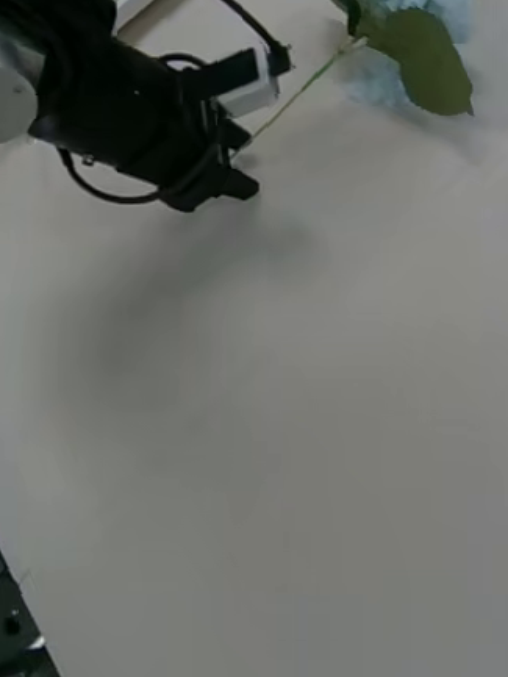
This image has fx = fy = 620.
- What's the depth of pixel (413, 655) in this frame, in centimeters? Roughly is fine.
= 38
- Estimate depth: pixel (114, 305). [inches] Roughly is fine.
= 22
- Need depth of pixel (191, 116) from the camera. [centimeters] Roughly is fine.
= 44
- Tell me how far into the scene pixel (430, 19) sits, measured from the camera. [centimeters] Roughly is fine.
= 45
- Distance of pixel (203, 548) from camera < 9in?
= no
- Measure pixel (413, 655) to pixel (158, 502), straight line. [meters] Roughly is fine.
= 0.20
